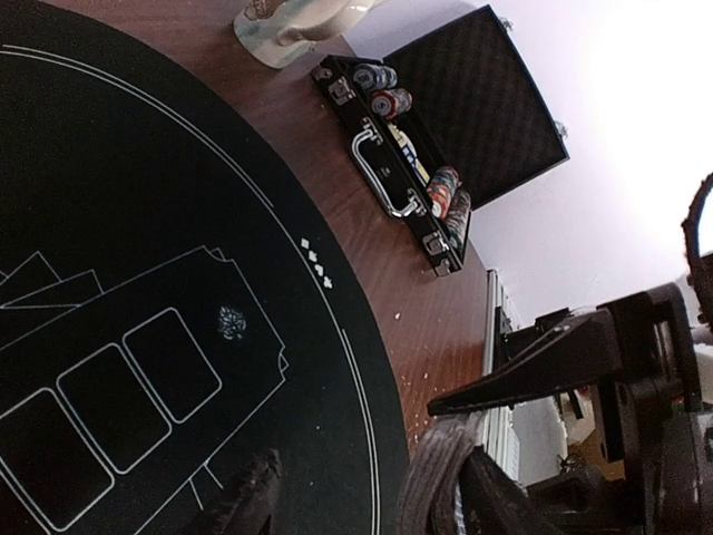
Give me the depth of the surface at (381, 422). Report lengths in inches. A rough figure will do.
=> 10 in
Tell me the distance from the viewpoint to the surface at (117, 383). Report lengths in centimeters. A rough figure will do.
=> 12 cm
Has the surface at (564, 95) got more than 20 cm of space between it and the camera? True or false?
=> True
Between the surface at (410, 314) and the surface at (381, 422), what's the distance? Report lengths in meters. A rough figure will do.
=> 0.13 m
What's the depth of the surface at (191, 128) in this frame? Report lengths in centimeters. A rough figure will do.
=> 21 cm
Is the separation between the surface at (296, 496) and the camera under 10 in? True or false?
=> True
